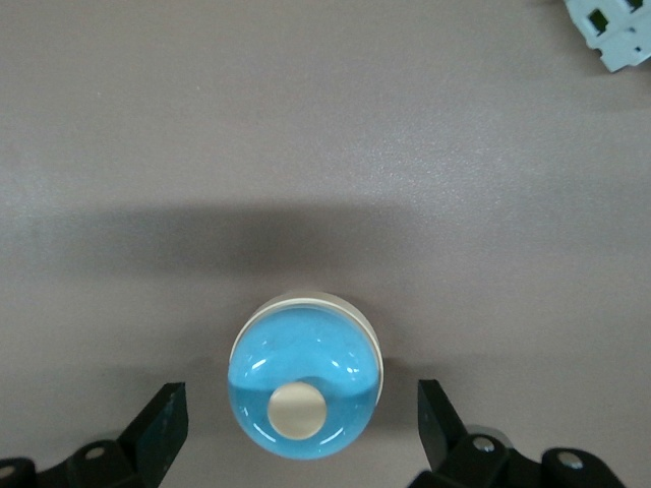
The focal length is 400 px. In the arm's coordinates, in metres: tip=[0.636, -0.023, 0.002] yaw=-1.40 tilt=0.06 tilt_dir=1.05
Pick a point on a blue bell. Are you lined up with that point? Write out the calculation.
Blue bell: pixel (304, 378)
Going straight down, the gripper lands at: (301, 388)
Error right in the picture ≈ 0.005 m
Error up in the picture ≈ 0.016 m
Picture right, in the arm's axes = (cos(yaw), sin(yaw)) = (cos(-1.40), sin(-1.40)) = (0.170, -0.985)
Picture up, in the arm's axes = (-sin(yaw), cos(yaw)) = (0.985, 0.170)
Move = error right × picture right + error up × picture up = 0.005 × (0.170, -0.985) + 0.016 × (0.985, 0.170) = (0.017, -0.002) m
New position = tip + move = (0.636, -0.023) + (0.017, -0.002) = (0.653, -0.025) m
Distance to move = √(0.017² + (-0.002)²) = 0.017 m
Lined up (within 0.02 m)? 0.017 < 0.02, so yes
